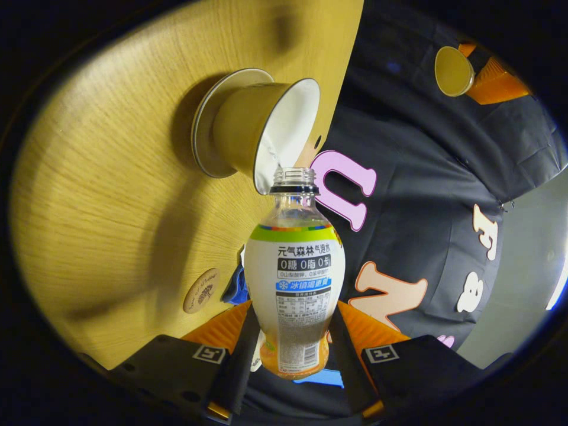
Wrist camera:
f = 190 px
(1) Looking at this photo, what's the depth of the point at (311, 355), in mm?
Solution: 100 millimeters
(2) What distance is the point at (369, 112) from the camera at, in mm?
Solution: 726 millimeters
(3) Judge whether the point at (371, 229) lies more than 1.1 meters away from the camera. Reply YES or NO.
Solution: NO
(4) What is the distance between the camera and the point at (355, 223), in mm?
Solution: 730 millimeters
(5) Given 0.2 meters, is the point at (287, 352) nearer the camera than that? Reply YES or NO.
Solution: YES
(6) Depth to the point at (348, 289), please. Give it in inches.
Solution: 24.9 inches
